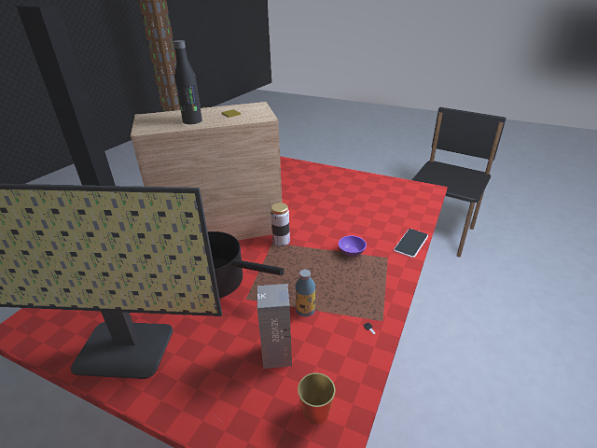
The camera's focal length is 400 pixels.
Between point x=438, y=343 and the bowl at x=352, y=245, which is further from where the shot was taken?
Point x=438, y=343 is the farther one.
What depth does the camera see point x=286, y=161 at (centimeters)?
Roughly 199 centimetres.
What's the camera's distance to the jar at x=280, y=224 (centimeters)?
The depth is 135 centimetres.
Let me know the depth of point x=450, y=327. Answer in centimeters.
Approximately 221 centimetres.
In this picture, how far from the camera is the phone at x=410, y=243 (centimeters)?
It's roughly 140 centimetres from the lens.
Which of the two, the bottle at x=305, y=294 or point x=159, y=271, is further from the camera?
The more distant is the bottle at x=305, y=294.
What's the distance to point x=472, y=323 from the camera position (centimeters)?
Looks like 223 centimetres.
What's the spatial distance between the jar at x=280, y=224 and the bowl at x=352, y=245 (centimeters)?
About 26 centimetres, straight-line.
